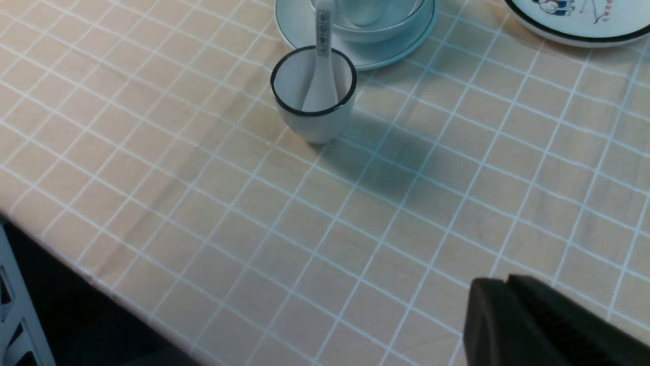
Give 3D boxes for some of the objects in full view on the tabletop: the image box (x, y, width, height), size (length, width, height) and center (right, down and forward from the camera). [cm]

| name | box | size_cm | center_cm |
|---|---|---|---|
| white cup | [271, 46, 86, 98] | [7.6, 7.3, 7.6] | [-0.7, -7.6, 44.6] |

